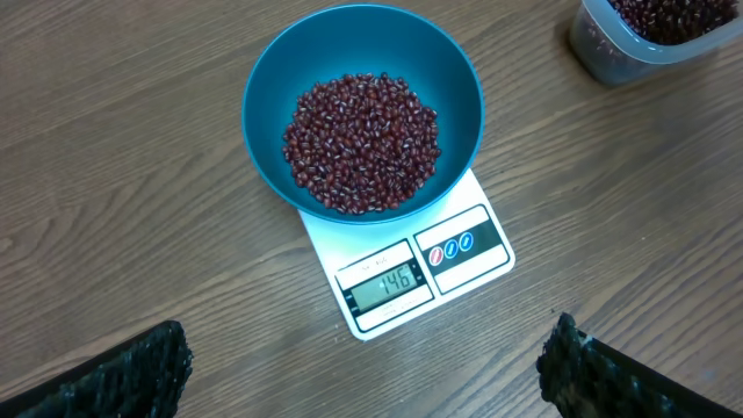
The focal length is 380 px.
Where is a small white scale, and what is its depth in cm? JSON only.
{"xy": [403, 265], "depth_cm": 31.9}
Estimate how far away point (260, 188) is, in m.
0.355
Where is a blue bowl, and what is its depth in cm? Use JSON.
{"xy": [356, 38], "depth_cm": 30.6}
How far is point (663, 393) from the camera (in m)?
0.062
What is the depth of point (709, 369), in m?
0.316
